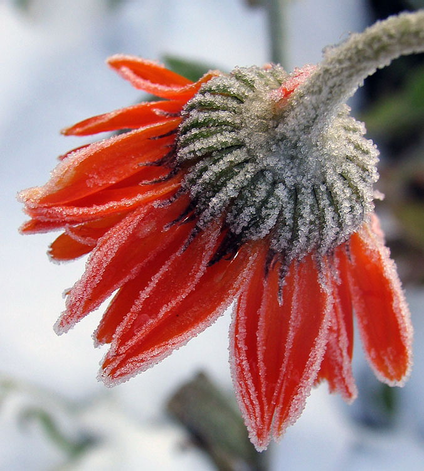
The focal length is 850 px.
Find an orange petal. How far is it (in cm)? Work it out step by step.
Location: (250, 353)
Endpoints: (258, 447), (263, 243)
Span in pixels = sqrt((263 - 258)^2 + (447 - 243)^2) = 204 px
Physical span: about 2.1 cm
Distance from the camera = focal length * physical span / span in pixels = 850 * 2.1 / 204 = 8.8 cm
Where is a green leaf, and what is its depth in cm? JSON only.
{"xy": [187, 66], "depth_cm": 12.8}
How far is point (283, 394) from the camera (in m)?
0.089
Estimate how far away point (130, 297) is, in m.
0.089
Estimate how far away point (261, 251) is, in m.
0.091
